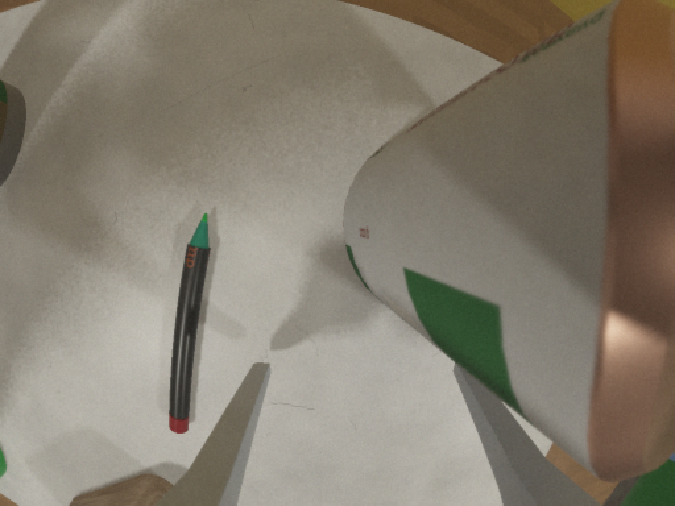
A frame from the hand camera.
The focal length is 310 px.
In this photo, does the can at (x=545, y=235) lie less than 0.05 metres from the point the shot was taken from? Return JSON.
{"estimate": true}
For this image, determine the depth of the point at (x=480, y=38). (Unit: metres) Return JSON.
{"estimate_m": 0.122}
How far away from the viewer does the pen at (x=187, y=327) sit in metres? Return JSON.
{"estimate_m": 0.105}
